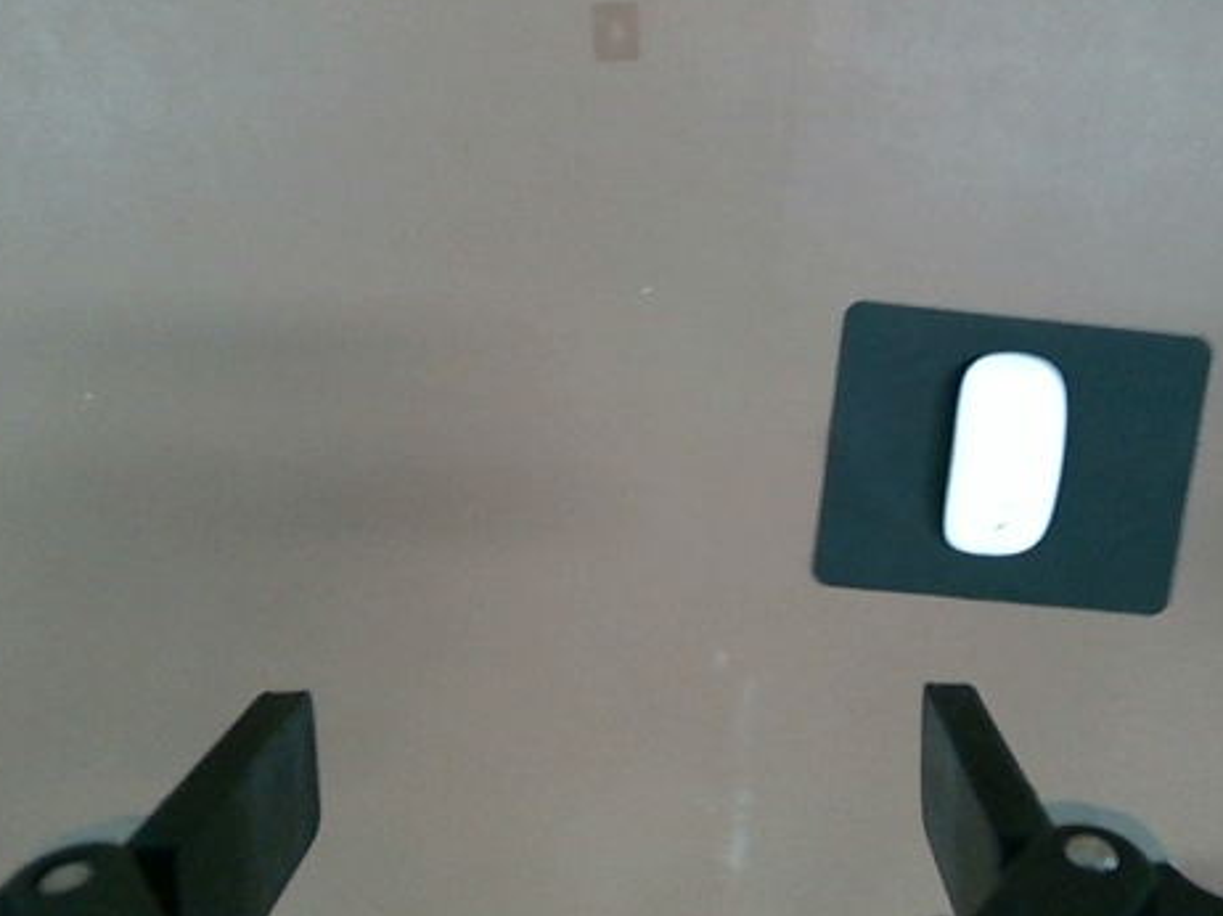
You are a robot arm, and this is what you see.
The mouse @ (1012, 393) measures 6.0 cm across.
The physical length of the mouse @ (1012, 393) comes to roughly 11.2 cm.
